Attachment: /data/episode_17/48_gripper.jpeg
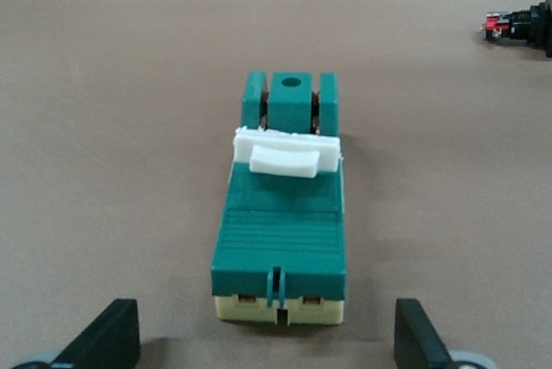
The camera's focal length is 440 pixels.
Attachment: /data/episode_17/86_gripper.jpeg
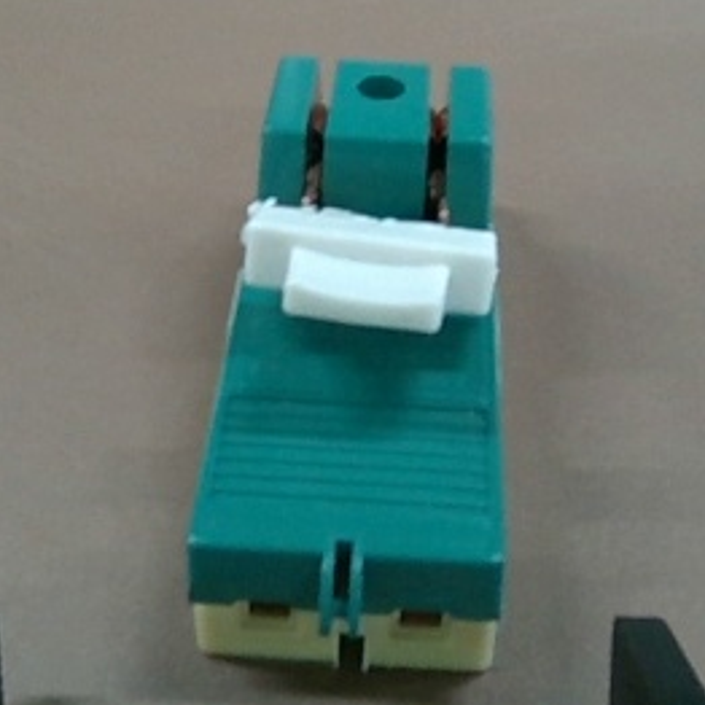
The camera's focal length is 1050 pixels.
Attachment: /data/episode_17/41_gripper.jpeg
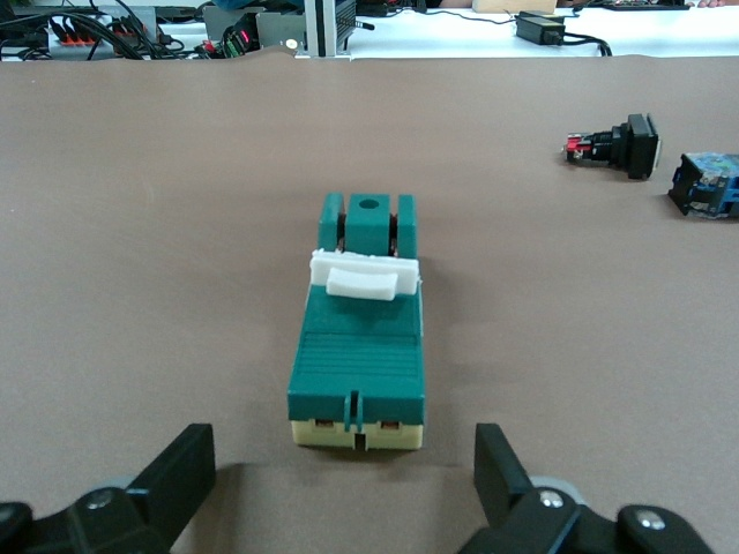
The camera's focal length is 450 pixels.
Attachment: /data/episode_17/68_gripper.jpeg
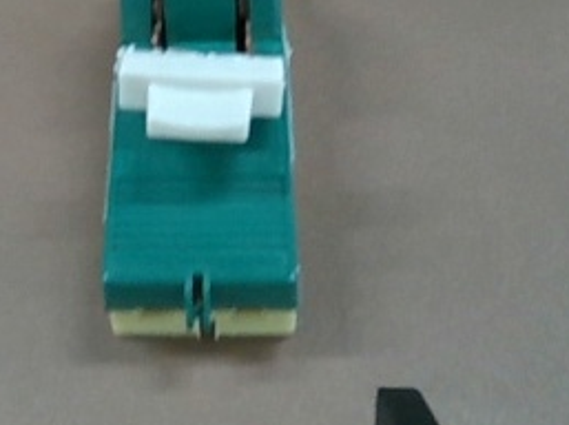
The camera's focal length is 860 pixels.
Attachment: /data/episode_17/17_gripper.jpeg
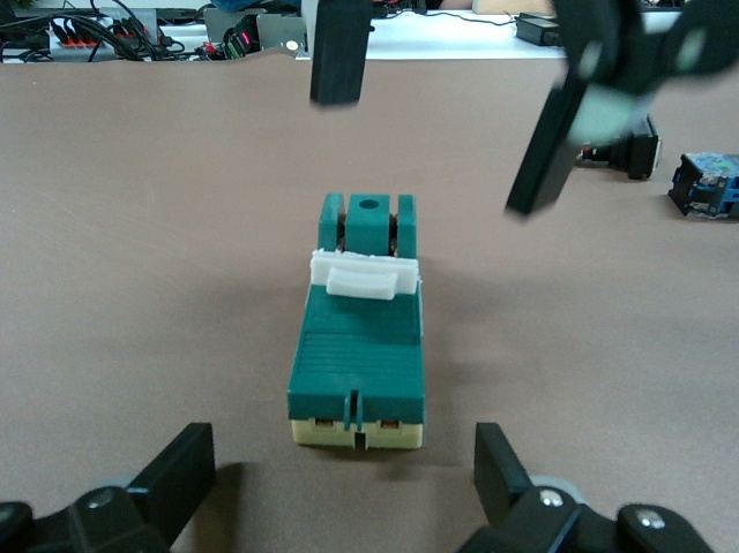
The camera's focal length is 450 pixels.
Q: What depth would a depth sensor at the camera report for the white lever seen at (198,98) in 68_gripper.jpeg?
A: 0.19 m
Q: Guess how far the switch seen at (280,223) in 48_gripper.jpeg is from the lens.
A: 0.15 m
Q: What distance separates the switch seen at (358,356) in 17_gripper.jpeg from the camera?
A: 0.15 m
